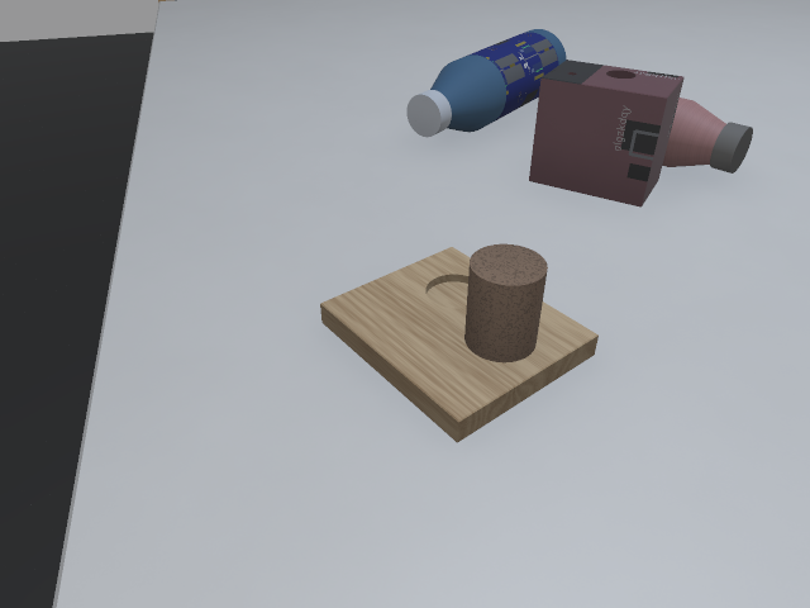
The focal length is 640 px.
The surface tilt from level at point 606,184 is 90 deg.
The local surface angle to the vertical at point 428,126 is 0 deg.
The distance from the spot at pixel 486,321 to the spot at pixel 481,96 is 26.3 cm.
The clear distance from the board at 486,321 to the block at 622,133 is 11.8 cm.
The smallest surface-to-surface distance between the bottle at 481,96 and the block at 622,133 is 5.3 cm.
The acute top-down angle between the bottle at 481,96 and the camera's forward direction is 38 deg.
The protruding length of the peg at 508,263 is 3.8 cm.
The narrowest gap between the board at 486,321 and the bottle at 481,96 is 14.4 cm.
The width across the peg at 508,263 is 3.0 cm.
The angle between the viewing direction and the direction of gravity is 54 deg.
